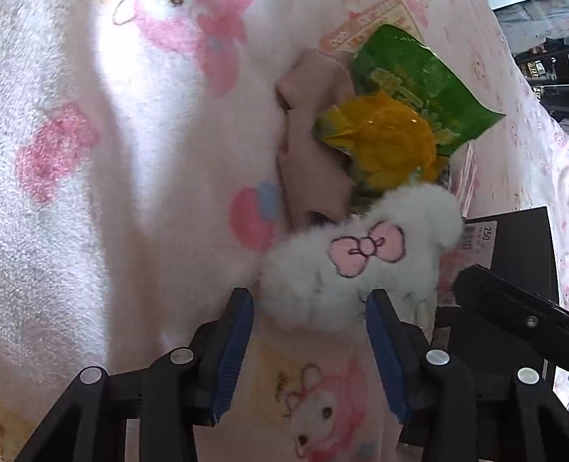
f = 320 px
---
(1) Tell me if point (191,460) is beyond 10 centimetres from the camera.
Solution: no
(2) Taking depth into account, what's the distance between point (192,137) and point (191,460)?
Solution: About 9.4 centimetres.
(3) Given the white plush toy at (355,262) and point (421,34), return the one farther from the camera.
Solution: That's point (421,34).
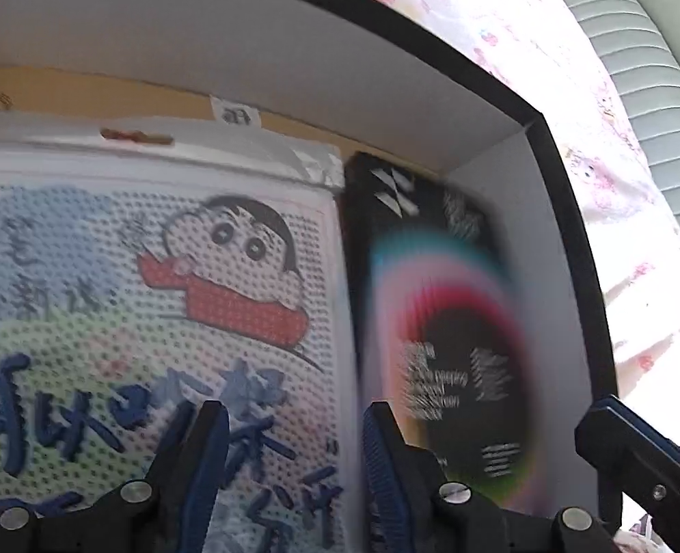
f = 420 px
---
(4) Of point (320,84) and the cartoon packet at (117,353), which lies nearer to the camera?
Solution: It looks like the cartoon packet at (117,353) is nearer.
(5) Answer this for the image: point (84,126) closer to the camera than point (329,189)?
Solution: yes
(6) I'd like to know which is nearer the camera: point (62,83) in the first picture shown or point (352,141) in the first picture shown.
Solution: Point (62,83) in the first picture shown, by the look of it.
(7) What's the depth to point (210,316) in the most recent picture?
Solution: 12.7 centimetres, roughly.
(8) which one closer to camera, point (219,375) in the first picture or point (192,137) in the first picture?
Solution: Point (219,375) in the first picture, I think.
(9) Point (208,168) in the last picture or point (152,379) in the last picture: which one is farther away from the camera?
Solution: Point (208,168) in the last picture is the farther one.
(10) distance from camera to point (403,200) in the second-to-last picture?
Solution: Its depth is about 13.4 centimetres.
